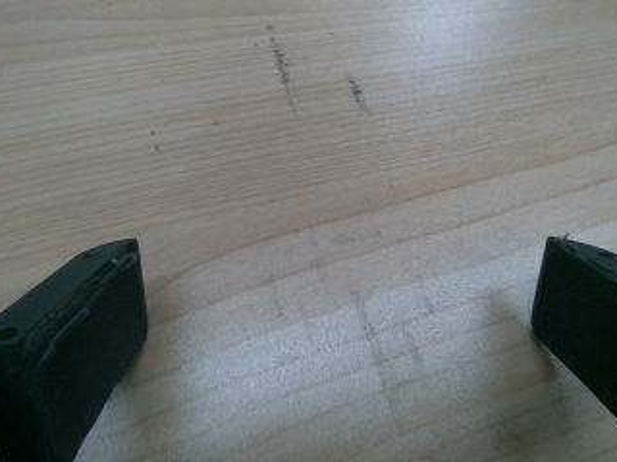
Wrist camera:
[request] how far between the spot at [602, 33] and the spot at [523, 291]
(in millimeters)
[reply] 115 mm.
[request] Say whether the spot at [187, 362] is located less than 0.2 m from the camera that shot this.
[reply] Yes.
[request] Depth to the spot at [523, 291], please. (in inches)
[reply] 4.2 in.
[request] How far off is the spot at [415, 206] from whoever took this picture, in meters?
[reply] 0.116 m.
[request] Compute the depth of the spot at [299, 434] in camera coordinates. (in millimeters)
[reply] 89 mm.
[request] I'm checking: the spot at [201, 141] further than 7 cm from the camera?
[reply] Yes.
